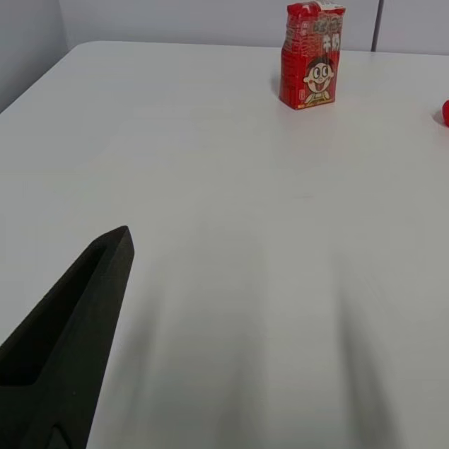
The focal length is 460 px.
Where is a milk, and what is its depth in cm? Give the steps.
Pixel: (312, 55)
Edge pixels: (282, 52), (338, 59)
Span in the image = √((338 - 282)² + (59 - 52)²) = 56 px
Physical span ≈ 5.5 cm
Depth = focal length · physical span / span in the image = 460 · 5.5 / 56 = 45.2 cm
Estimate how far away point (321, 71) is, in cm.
42.9
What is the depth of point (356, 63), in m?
0.551
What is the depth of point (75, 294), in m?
0.096
